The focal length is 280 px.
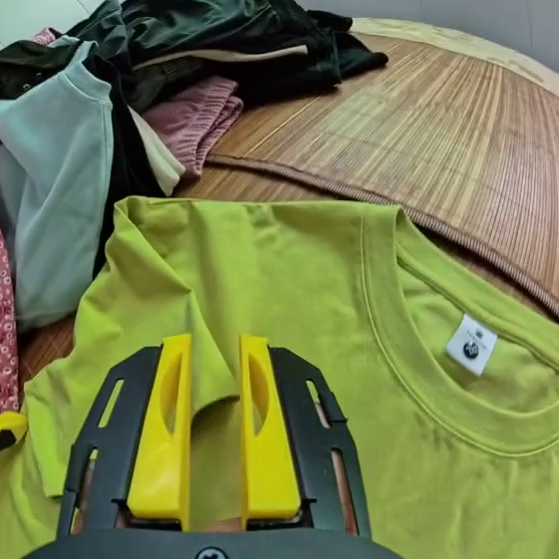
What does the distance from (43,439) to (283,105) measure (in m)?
0.58

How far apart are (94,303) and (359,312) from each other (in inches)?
10.25

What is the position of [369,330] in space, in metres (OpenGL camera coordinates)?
(0.068, -0.035, -0.206)

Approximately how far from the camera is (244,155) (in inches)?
14.18

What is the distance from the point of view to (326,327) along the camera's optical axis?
0.707 ft

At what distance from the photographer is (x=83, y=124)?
9.80 inches

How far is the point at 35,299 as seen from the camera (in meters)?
0.27

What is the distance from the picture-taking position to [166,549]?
3.2 centimetres

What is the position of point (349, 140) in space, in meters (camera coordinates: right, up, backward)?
(0.091, 0.173, -0.335)

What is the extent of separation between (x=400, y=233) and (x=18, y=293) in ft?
1.46

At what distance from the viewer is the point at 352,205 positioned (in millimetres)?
249

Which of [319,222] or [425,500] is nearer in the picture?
[425,500]

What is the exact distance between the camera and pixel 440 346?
184 millimetres

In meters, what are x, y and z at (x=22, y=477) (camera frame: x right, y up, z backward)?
(-0.303, -0.224, -0.174)

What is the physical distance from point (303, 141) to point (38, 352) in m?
0.46

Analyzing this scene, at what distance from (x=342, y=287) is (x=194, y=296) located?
131mm

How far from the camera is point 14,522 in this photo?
0.14 m

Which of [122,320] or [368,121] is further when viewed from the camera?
[368,121]

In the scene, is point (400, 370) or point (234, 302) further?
point (234, 302)

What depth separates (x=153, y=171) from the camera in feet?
0.98

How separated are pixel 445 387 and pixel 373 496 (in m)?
0.09
